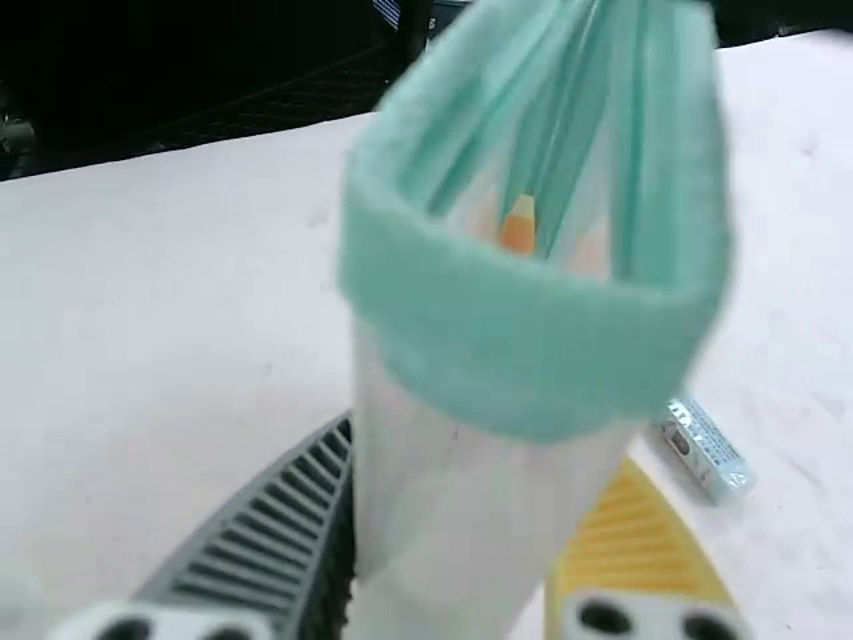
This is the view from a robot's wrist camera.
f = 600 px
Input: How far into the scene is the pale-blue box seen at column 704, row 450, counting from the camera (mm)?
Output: 245
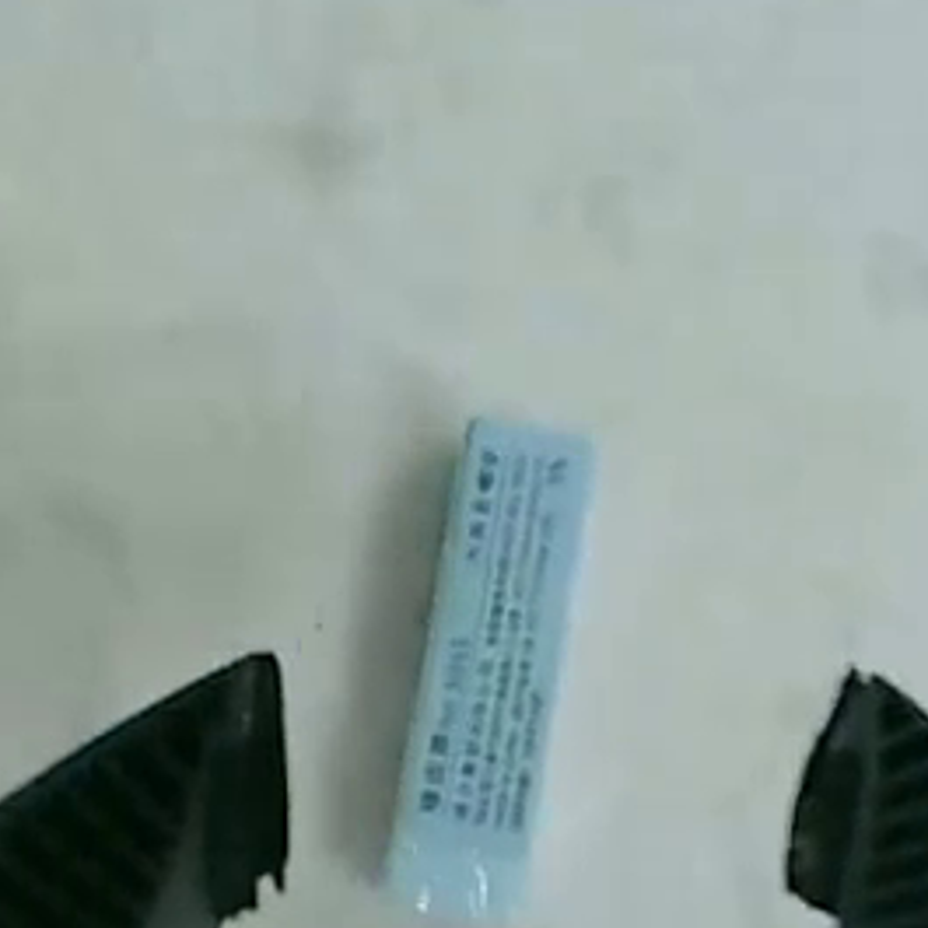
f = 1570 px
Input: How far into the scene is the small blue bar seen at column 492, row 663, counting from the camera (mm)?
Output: 180
